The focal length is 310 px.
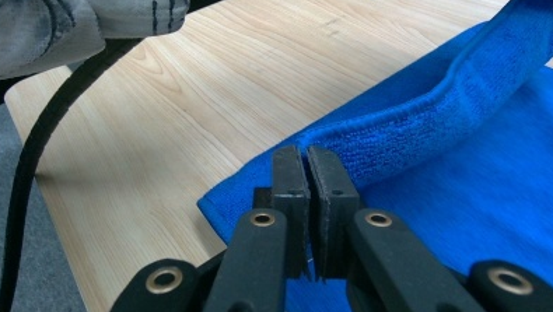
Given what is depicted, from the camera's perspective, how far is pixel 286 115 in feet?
0.806

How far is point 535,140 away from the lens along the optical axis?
0.206 metres

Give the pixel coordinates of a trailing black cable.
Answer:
(38, 151)

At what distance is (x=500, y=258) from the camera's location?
0.158 m

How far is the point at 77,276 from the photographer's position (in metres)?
0.170

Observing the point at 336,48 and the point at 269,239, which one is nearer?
the point at 269,239

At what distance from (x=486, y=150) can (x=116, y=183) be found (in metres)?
0.254

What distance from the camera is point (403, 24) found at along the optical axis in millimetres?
329

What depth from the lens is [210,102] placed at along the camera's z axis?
0.860 feet

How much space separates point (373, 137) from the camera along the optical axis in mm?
131

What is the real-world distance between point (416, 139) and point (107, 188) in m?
0.197

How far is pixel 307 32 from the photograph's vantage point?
330mm

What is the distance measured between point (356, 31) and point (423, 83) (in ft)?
0.387

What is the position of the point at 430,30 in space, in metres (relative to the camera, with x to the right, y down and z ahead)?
(0.163, -0.134, 0.318)

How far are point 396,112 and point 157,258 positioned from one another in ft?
0.491

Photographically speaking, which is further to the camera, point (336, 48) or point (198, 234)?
point (336, 48)

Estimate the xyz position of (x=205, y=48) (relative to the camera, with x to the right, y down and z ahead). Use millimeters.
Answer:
(-77, -116, 324)

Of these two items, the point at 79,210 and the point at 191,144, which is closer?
the point at 79,210
